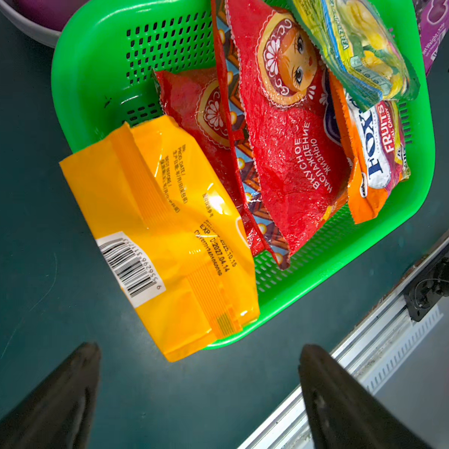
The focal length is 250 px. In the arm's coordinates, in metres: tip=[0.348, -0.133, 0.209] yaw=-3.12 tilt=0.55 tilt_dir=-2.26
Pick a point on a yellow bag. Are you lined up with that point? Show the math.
Yellow bag: pixel (168, 233)
Spot straight below the gripper: (168, 309)
Gap right in the image ≈ 0.000 m
Gap up in the image ≈ 0.041 m
Image right, in the arm's axes = (cos(yaw), sin(yaw)) = (cos(-3.12), sin(-3.12)) = (-1.000, -0.022)
Image up, in the arm's axes = (-sin(yaw), cos(yaw)) = (0.022, -1.000)
Move = gap right × image right + gap up × image up = 0.000 × (-1.000, -0.022) + 0.041 × (0.022, -1.000) = (0.001, -0.041) m
Target = tip + move = (0.348, -0.133) + (0.001, -0.041) = (0.349, -0.174) m
Length of the move = √(0.001² + (-0.041)²) = 0.041 m
Lined up (within 0.02 m)? 0.041 ≥ 0.02, so no
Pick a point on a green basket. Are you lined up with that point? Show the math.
Green basket: pixel (63, 77)
Spot straight below the gripper: (168, 309)
Gap right in the image ≈ -0.053 m
Gap up in the image ≈ 0.131 m
Image right, in the arm's axes = (cos(yaw), sin(yaw)) = (cos(-3.12), sin(-3.12)) = (-1.000, -0.022)
Image up, in the arm's axes = (-sin(yaw), cos(yaw)) = (0.022, -1.000)
Move = gap right × image right + gap up × image up = -0.053 × (-1.000, -0.022) + 0.131 × (0.022, -1.000) = (0.056, -0.130) m
Target = tip + move = (0.348, -0.133) + (0.056, -0.130) = (0.404, -0.263) m
Length of the move = √(0.056² + (-0.130)²) = 0.142 m
Lined up (within 0.02 m)? 0.142 ≥ 0.02, so no
